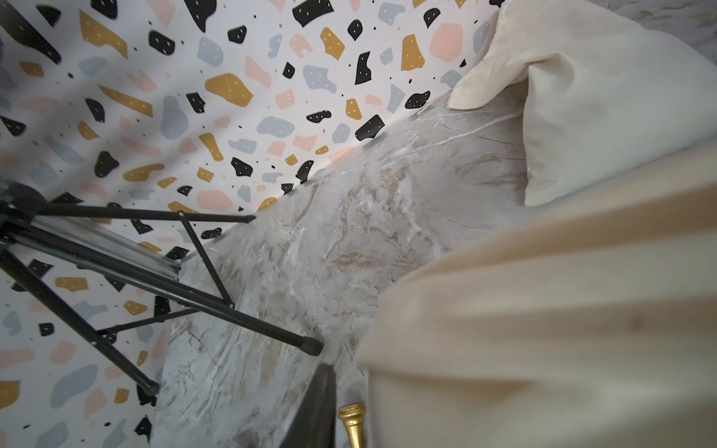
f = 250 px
To line up with the cream cloth bag at (621, 103), the gripper must shift right.
Looking down the gripper's axis, the fingertips are behind the cream cloth bag at (621, 103) by 19 cm.
On the wrist cam picture, the cream cloth bag at (621, 103) is away from where the fingers aim, vertically, by 8 cm up.
